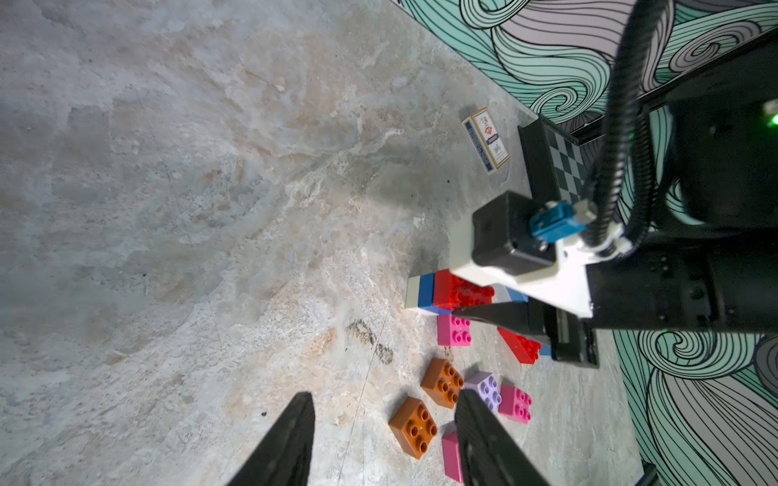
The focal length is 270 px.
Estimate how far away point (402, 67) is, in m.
0.38
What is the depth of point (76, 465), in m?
0.14
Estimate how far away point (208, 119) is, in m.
0.22
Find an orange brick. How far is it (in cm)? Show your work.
Pixel: (411, 424)
Edge pixels: (396, 413), (431, 439)
Apparent span = √((431 − 396)² + (439 − 413)²) = 44 px
Physical span ≈ 3.8 cm
Distance = focal length × physical span ÷ apparent span = 270 × 3.8 ÷ 44 = 23.3 cm
